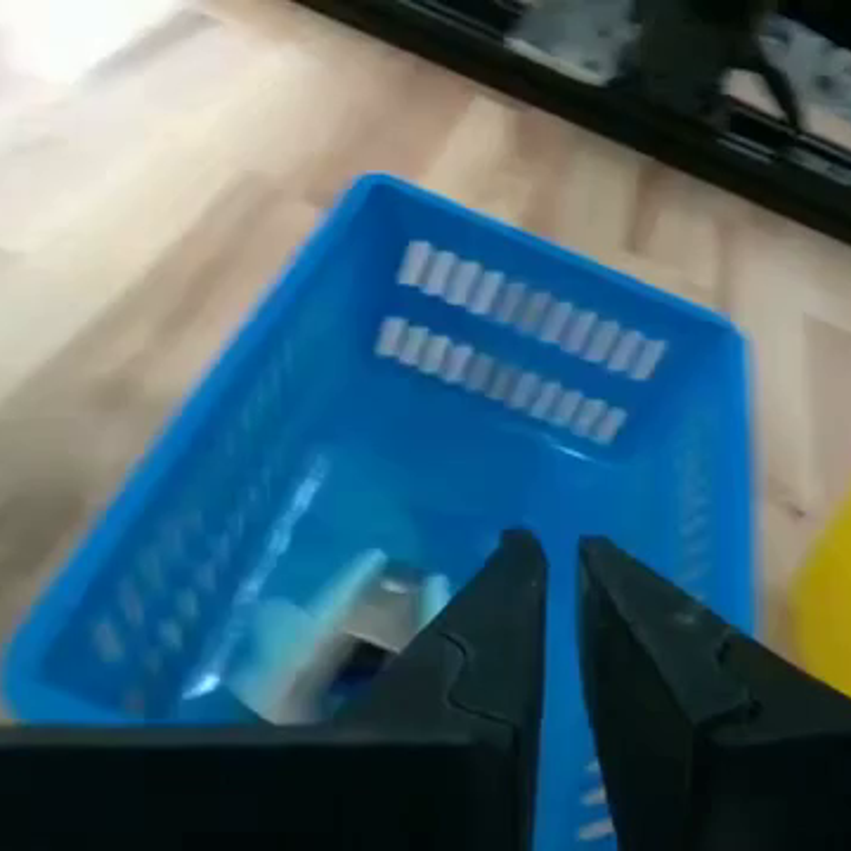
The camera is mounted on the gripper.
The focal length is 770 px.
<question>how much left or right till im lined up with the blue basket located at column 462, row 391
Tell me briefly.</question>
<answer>Looks like 0.019m to the left.</answer>
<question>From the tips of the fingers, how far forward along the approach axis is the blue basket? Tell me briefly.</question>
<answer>0.127m ahead.</answer>
